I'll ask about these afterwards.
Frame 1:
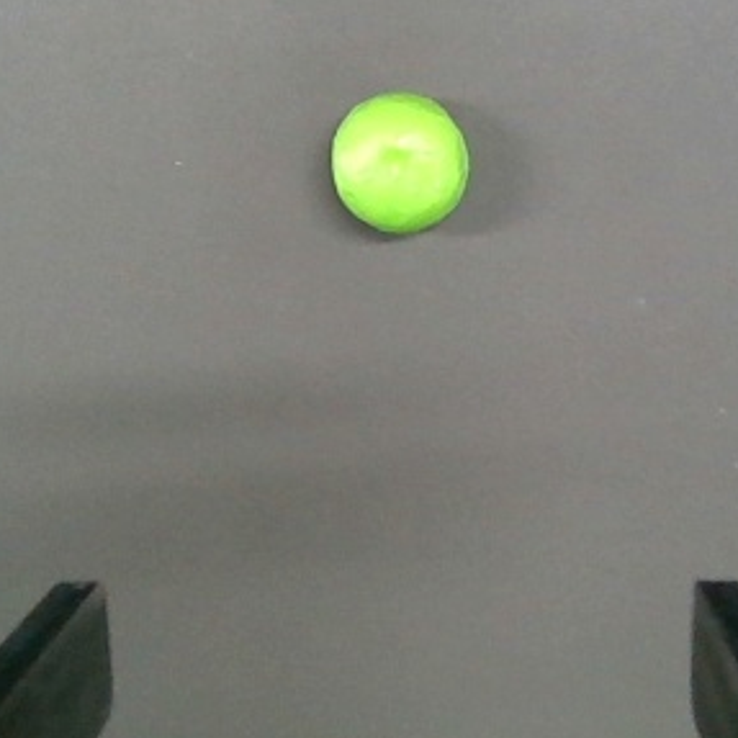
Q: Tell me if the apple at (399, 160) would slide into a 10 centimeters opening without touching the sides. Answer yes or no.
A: yes
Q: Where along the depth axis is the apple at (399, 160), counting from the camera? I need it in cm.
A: approximately 52.8 centimeters
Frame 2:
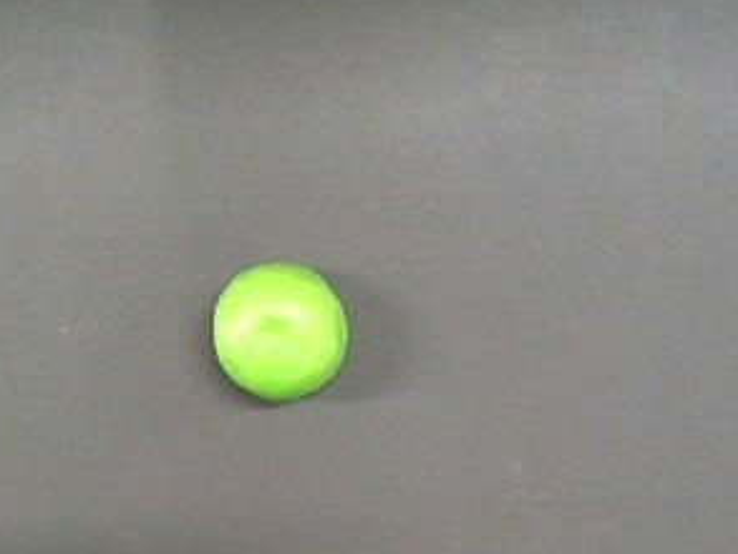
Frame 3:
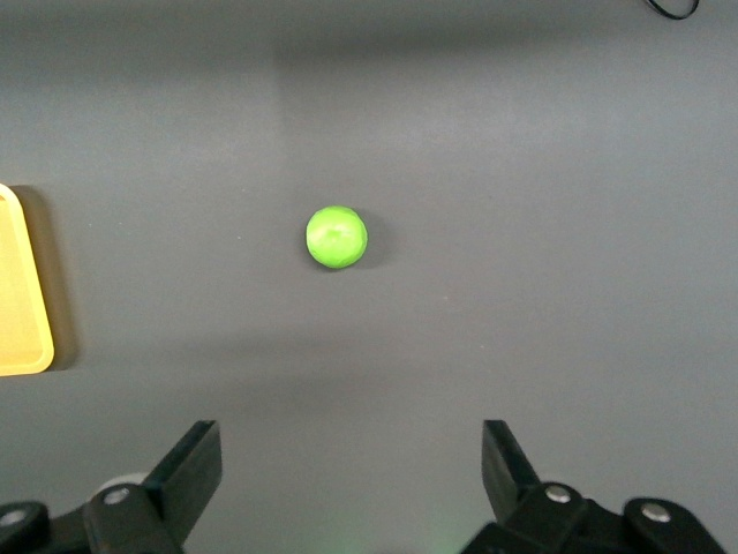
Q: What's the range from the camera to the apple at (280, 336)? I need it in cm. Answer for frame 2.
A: approximately 52.9 centimeters
